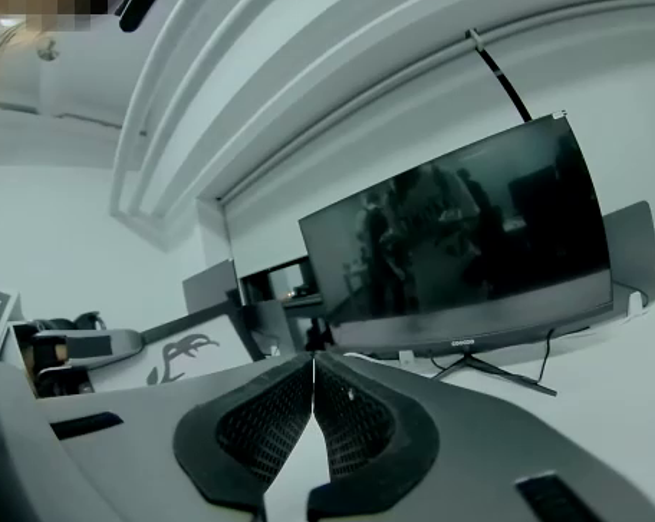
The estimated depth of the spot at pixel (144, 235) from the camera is 1591 millimetres.
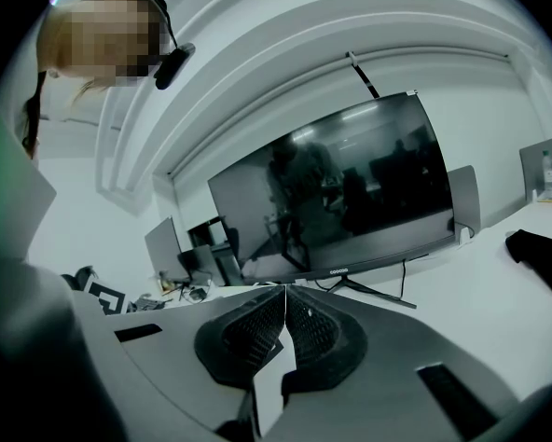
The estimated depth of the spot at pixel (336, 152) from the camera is 260 millimetres.
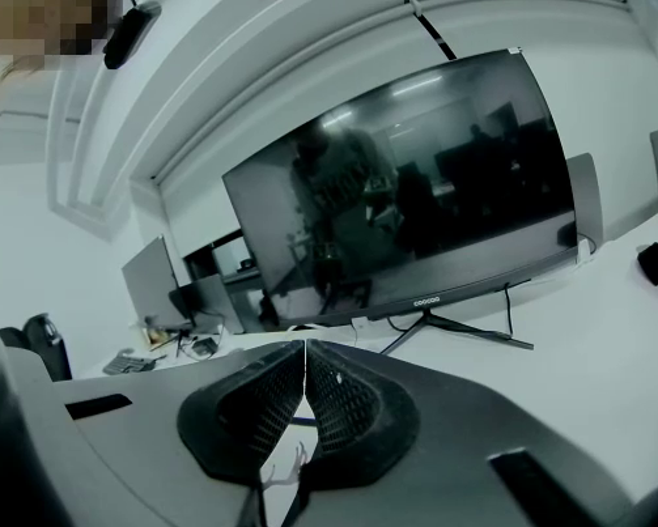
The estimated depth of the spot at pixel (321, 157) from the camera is 291 millimetres.
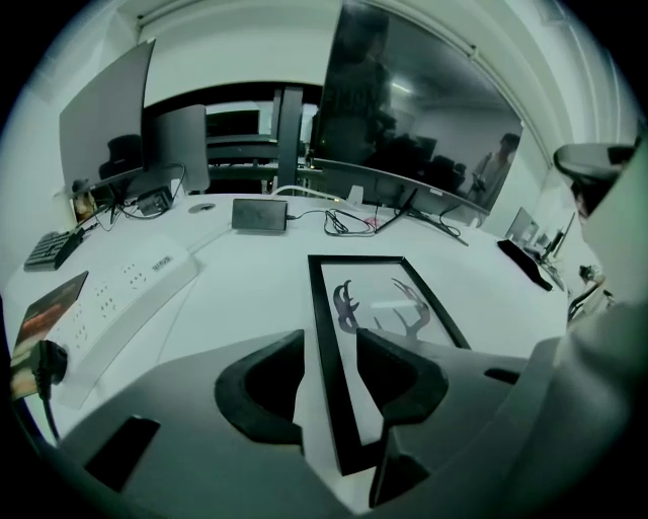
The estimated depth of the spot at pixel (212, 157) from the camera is 543 millimetres.
